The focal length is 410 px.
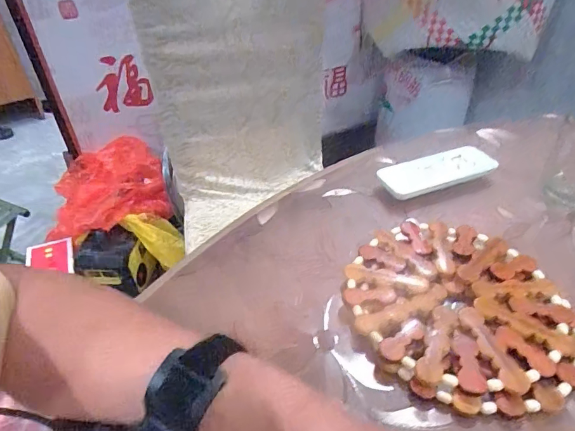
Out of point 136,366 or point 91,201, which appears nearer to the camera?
point 136,366

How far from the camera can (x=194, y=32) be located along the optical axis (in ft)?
2.82

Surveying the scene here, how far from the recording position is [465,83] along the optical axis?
52.33 inches

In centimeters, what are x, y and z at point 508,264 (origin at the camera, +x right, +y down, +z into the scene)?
(18.4, 4.1, 34.6)

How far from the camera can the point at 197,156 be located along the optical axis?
3.379 feet

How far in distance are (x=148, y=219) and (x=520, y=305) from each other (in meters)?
1.06

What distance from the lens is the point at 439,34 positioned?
3.856ft

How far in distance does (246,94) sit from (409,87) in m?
0.69

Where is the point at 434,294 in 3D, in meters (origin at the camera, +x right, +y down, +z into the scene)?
(0.117, 0.063, 0.330)

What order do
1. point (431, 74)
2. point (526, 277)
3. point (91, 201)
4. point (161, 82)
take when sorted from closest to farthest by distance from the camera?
point (526, 277) → point (161, 82) → point (91, 201) → point (431, 74)

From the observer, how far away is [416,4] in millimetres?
1138

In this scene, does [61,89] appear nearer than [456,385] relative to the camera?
No

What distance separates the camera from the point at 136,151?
1304mm

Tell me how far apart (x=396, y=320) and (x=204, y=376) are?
15.4 centimetres

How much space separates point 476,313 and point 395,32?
115.5 cm

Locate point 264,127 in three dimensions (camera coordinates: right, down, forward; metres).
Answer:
(-0.058, -0.222, 1.032)

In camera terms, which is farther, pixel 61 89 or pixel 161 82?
pixel 61 89

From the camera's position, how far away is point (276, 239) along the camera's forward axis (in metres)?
0.39

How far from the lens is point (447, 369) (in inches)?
10.88

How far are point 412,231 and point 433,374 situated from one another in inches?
5.72

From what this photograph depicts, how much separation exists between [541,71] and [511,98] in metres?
0.11

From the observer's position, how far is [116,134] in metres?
1.38

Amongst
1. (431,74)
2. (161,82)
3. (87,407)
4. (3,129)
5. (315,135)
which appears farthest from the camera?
(3,129)
